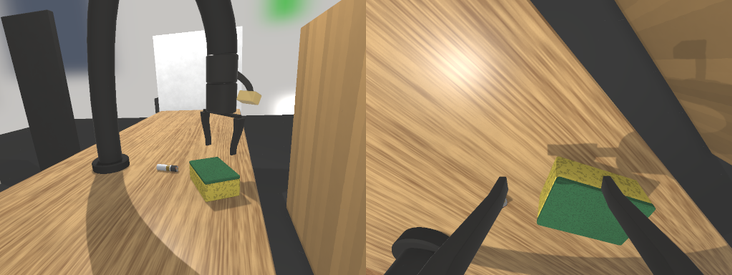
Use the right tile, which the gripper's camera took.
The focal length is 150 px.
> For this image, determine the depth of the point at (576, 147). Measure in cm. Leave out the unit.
16.2
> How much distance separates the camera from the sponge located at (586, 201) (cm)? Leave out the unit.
14.2
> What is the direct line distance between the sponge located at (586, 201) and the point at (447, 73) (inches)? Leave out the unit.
6.6
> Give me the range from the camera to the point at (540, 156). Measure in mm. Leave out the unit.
169
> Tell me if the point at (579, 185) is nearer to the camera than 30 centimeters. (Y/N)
Y
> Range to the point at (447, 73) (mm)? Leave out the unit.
134
